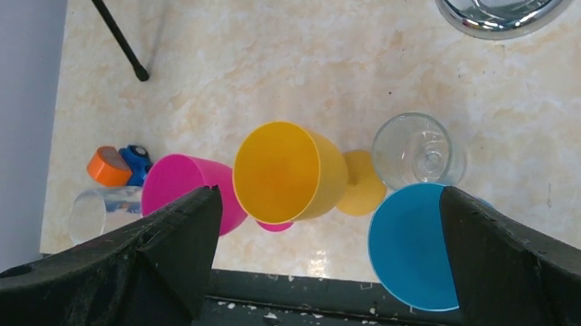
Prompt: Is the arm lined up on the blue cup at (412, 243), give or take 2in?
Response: no

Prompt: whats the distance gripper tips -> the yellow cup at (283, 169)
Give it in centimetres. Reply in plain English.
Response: The gap from the gripper tips to the yellow cup at (283, 169) is around 20.7cm.

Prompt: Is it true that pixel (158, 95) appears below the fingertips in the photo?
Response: No.

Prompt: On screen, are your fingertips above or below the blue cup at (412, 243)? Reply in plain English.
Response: The fingertips appear above the blue cup at (412, 243) in the photo.

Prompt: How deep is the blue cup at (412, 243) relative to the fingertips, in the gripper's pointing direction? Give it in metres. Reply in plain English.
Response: The gripper's remaining advance to be level with the blue cup at (412, 243) is 0.044m.

